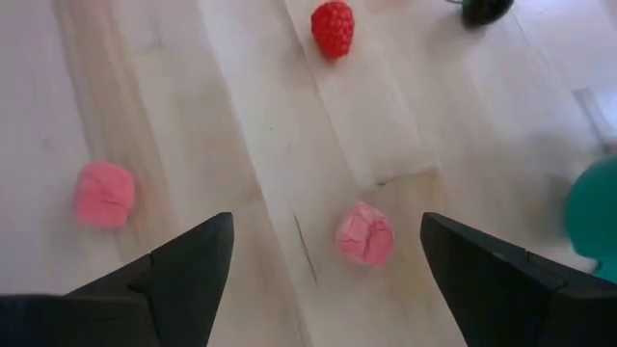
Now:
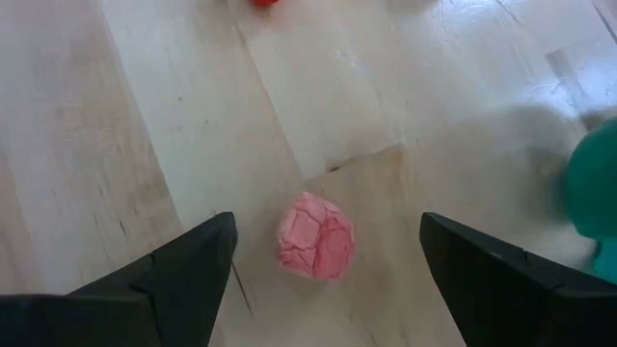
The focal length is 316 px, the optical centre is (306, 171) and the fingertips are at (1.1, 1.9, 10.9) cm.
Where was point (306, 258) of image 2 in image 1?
[359, 248]
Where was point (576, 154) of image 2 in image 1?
[579, 180]
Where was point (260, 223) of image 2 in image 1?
[326, 221]
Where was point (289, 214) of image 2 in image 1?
[348, 216]
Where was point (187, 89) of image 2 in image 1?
[276, 121]
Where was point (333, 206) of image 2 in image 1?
[380, 212]
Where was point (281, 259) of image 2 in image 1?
[341, 248]
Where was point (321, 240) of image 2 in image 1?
[370, 236]
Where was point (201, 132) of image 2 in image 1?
[286, 153]
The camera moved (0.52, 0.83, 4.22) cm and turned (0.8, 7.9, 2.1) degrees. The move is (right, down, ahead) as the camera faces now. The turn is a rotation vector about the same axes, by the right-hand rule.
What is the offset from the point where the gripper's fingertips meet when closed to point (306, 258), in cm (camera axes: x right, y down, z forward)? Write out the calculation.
Match in image 1: (359, 248)
Lens distortion: small
Without the rotation = (359, 248) rotated by (-0.8, -7.9, -2.1) degrees = (318, 250)
Parallax in x = 318 - 306 = 12 px
Pixels from centre = 318 - 306 = 12 px
Depth = (focal length × move right - pixels from centre × move ahead) / parallax = (316 × 0.52 - 12 × 4.22) / 12 = (164.32 - 50.64) / 12 = 113.68 / 12 = 9.5 cm
Right of the camera = (x - centre x) × depth / focal length = (306 - 306) × 9.5 / 316 = 0.0 cm
Down from the camera = (y - centre y) × depth / focal length = (258 - 171) × 9.5 / 316 = 2.6 cm
From the fingertips = (right, down, depth) - fingertips = (0.0, 2.6, 9.5) - (1.1, 1.9, 10.9) = (-1.1, 0.7, -1.4) cm
Is that point where the fingertips would close? yes
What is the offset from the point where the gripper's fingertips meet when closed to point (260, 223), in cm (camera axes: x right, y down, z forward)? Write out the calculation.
Match in image 1: (326, 221)
Lens distortion: small
Without the rotation = (326, 221) rotated by (-0.8, -7.9, -2.1) degrees = (284, 226)
Parallax in x = 284 - 260 = 24 px
Pixels from centre = 284 - 306 = -22 px
Depth = (focal length × move right - pixels from centre × move ahead) / parallax = (316 × 0.52 - (-22) × 4.22) / 24 = (164.32 - (-92.84)) / 24 = 257.16 / 24 = 10.7 cm
Right of the camera = (x - centre x) × depth / focal length = (260 - 306) × 10.7 / 316 = -1.6 cm
Down from the camera = (y - centre y) × depth / focal length = (223 - 171) × 10.7 / 316 = 1.8 cm
From the fingertips = (right, down, depth) - fingertips = (-1.6, 1.8, 10.7) - (1.1, 1.9, 10.9) = (-2.7, -0.1, -0.2) cm
Is that point where the fingertips would close? maybe
